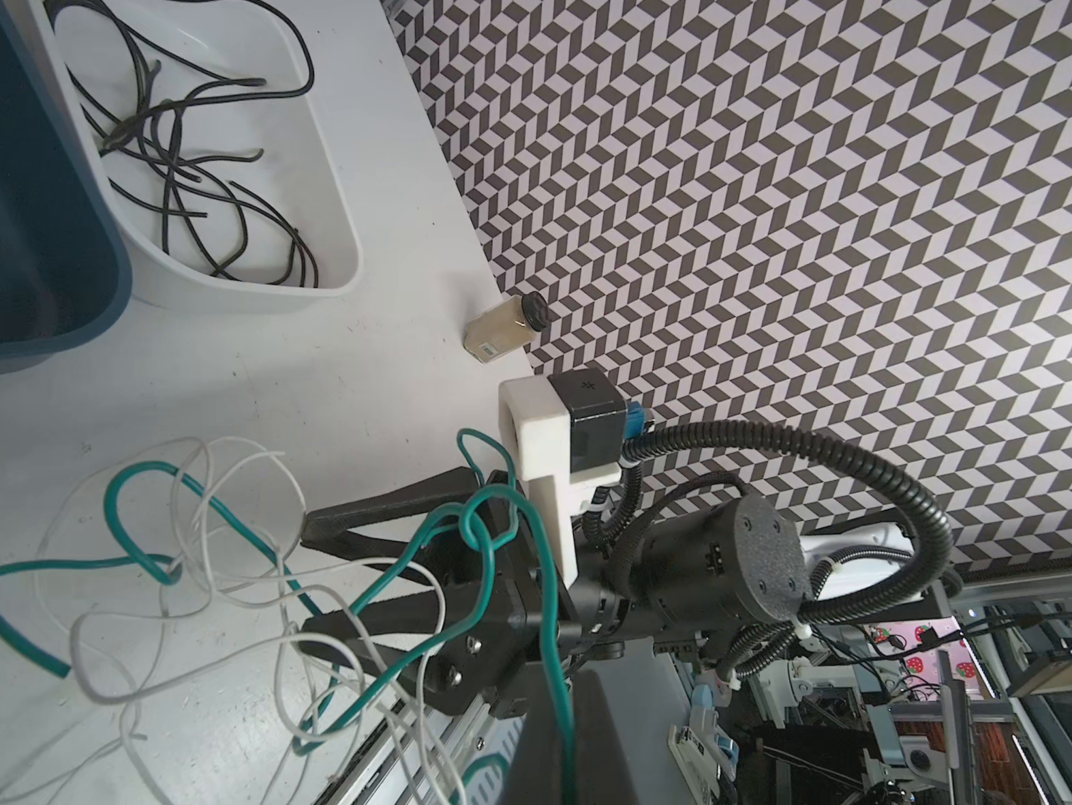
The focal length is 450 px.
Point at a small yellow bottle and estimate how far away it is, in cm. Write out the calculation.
Location: (504, 329)
Edge pixels: (467, 350), (546, 304)
Span in the image = sqrt((546 - 467)^2 + (350 - 304)^2) = 91 px
True span ≈ 11.2 cm
Depth = focal length * true span / span in the image = 450 * 11.2 / 91 = 55.4 cm
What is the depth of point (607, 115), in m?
0.60
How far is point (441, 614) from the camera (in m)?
0.19
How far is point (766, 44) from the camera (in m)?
0.51
